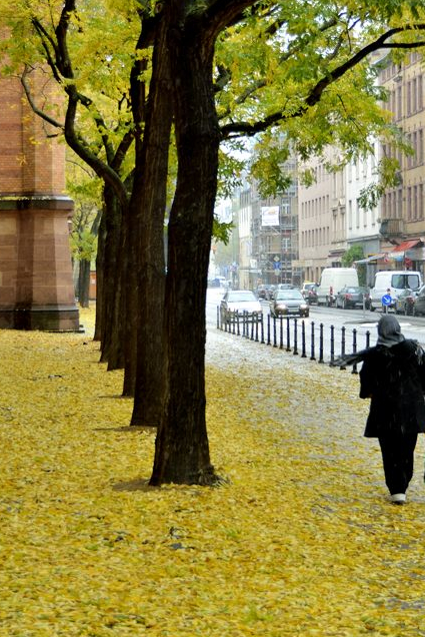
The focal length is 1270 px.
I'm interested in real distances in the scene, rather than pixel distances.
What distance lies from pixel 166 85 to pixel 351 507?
580cm

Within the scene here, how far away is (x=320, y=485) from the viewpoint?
37.3 ft

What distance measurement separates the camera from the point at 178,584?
750 centimetres

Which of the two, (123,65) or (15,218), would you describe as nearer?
(123,65)

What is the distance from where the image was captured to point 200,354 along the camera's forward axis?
10.6 m

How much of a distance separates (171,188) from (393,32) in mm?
8788

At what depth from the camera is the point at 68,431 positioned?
48.6ft

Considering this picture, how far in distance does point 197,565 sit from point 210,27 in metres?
4.53

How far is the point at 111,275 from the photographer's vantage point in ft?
90.6

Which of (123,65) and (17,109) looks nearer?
(123,65)

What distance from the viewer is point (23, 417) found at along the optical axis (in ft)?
53.7

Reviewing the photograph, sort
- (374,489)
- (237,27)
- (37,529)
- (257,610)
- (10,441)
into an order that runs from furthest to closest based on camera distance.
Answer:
(237,27) > (10,441) > (374,489) > (37,529) > (257,610)

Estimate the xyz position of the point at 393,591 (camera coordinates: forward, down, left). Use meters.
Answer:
(7.55, 1.62, -1.07)

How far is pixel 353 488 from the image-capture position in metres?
11.3

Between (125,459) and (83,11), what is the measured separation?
13253 millimetres

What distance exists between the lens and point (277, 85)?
19392 millimetres

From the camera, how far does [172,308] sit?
10.6m

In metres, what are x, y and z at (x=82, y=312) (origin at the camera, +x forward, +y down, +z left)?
(62.19, -0.32, 6.35)

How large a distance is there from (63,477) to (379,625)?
5.20m

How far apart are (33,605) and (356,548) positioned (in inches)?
106

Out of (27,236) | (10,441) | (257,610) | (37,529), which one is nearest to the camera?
(257,610)

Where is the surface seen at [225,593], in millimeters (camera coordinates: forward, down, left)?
(7312, 1580, -75)
